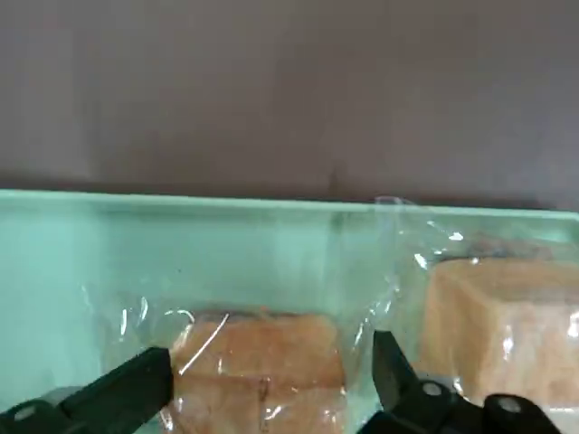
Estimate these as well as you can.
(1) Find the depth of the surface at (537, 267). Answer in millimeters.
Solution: 156 millimeters.
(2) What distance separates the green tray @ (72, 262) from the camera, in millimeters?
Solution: The green tray @ (72, 262) sits about 154 millimeters away.
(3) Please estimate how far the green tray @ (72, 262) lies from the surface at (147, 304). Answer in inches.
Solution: I'd say 1.5 inches.
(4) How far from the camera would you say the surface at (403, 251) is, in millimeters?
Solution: Approximately 161 millimeters.
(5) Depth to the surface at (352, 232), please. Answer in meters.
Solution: It's 0.158 meters away.
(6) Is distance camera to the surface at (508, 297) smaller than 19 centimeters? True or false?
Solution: True
